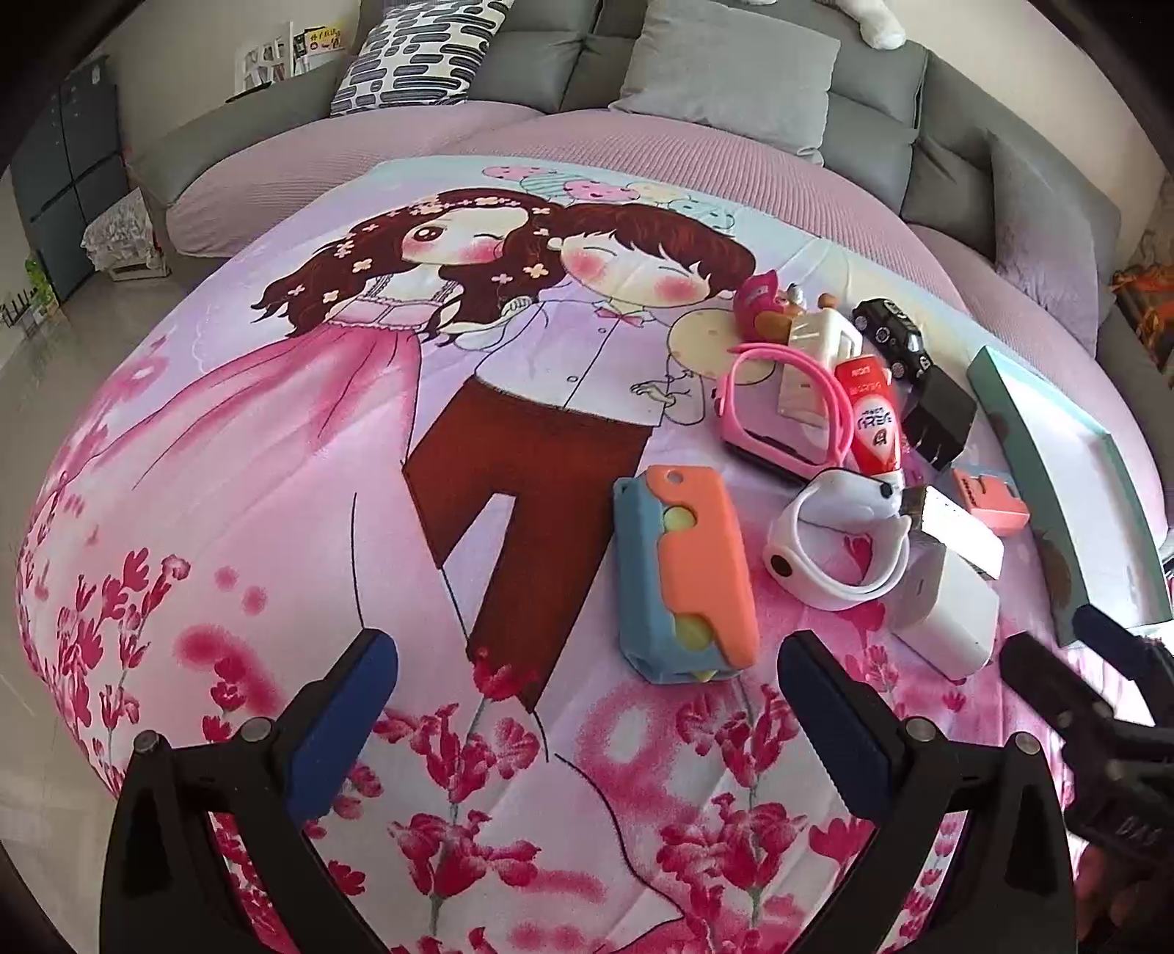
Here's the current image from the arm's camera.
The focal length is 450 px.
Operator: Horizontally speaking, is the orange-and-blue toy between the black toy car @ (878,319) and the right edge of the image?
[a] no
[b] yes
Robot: a
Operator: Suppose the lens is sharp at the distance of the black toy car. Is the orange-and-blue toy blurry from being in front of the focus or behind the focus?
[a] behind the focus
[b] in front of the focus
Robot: b
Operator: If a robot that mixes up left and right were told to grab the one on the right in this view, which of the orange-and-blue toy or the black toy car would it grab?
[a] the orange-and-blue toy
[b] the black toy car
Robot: a
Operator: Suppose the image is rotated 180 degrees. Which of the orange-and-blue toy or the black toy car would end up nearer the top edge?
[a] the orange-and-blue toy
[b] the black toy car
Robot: a
